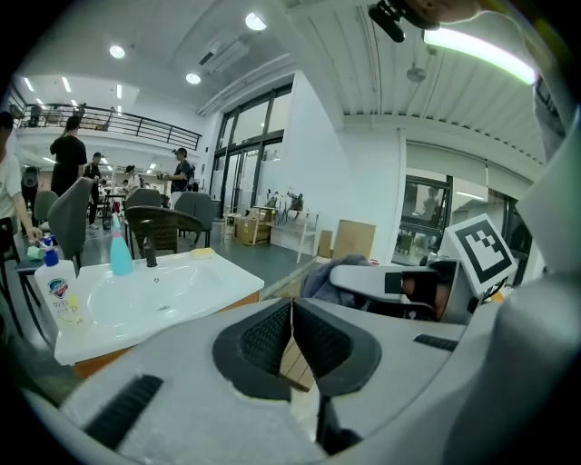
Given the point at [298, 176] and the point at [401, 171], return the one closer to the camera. Between the point at [298, 176] and the point at [401, 171], the one closer to the camera is the point at [401, 171].
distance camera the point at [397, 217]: The image puts the point at [397, 217] at a depth of 1.86 meters.
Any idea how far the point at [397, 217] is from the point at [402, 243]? A straight line from the point at [397, 217] to the point at [402, 243] would be 0.53 meters long.
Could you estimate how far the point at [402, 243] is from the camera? The point at [402, 243] lies at roughly 2.00 meters from the camera.
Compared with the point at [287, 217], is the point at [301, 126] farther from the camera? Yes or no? Yes.
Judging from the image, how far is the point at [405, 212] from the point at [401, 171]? The Euclidean distance from the point at [405, 212] to the point at [401, 171] measures 0.71 meters.
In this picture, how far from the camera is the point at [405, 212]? The camera's distance to the point at [405, 212] comes out to 1.95 meters.
